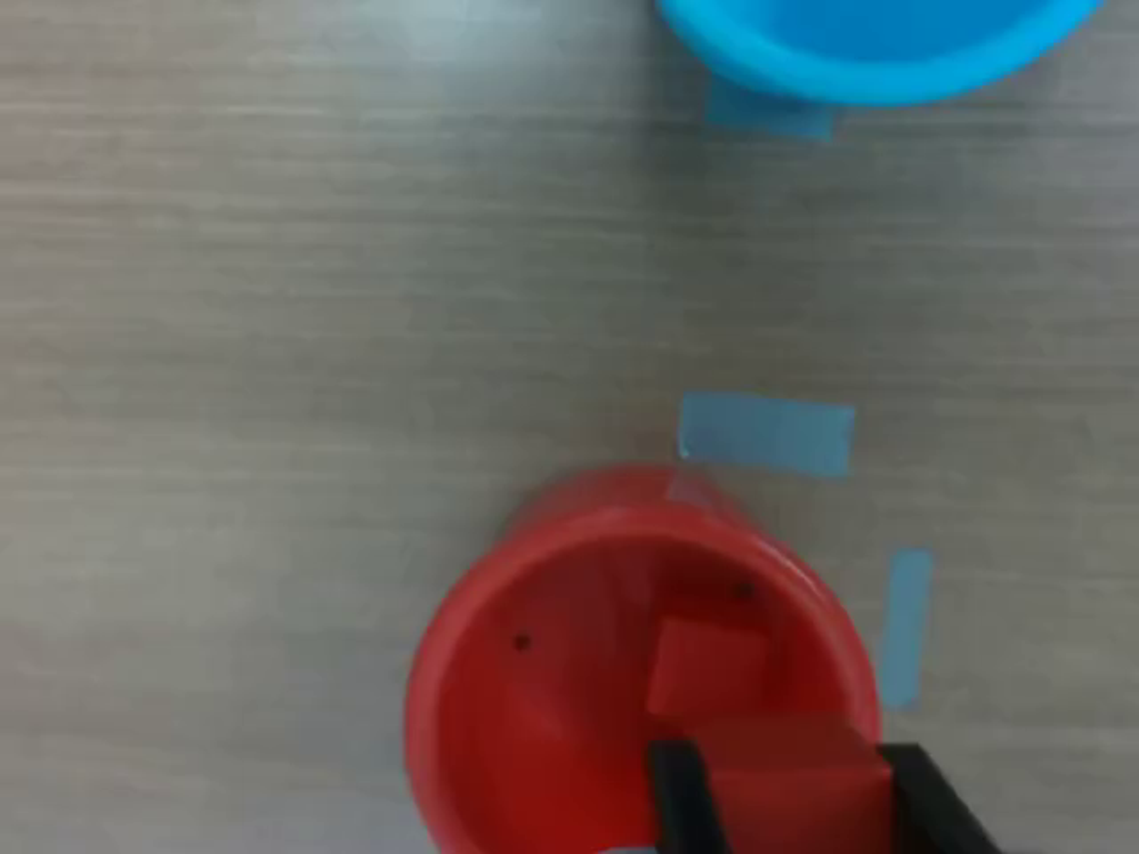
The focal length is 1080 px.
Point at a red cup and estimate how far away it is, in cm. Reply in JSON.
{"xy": [630, 618], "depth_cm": 28.4}
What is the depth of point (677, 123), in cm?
26.7
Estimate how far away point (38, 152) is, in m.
0.27
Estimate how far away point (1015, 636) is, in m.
0.29
